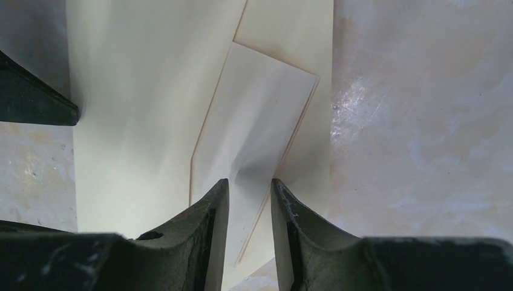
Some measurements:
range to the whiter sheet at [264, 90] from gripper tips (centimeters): 5
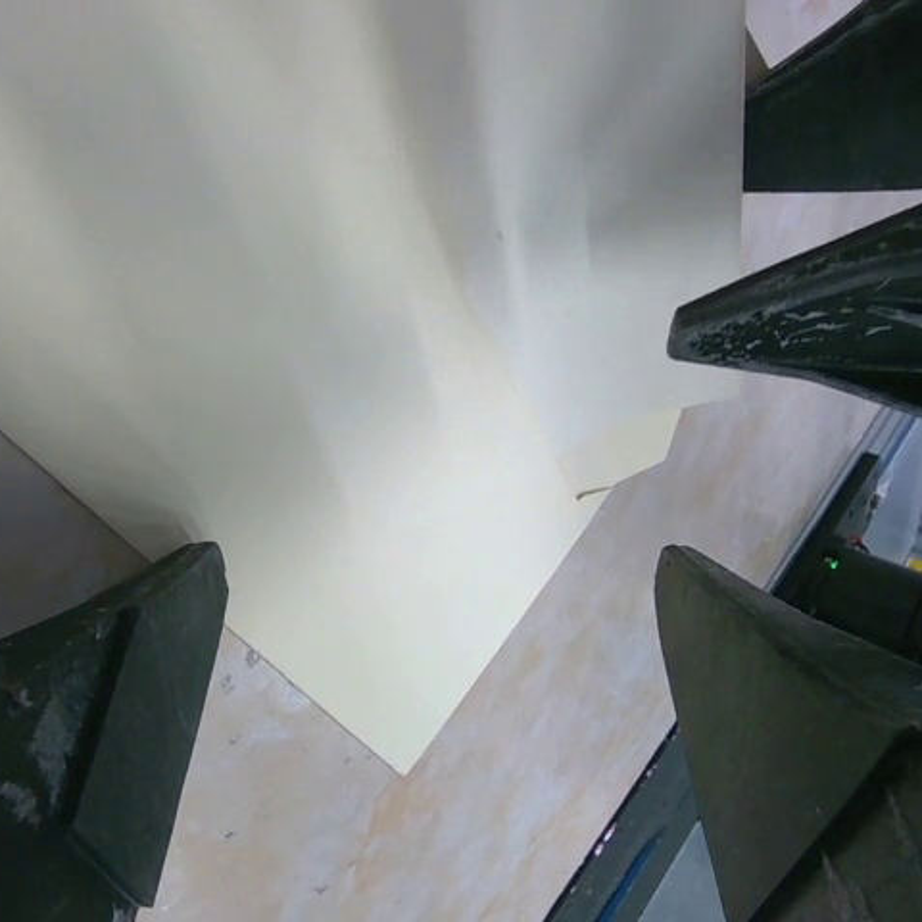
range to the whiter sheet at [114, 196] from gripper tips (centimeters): 8
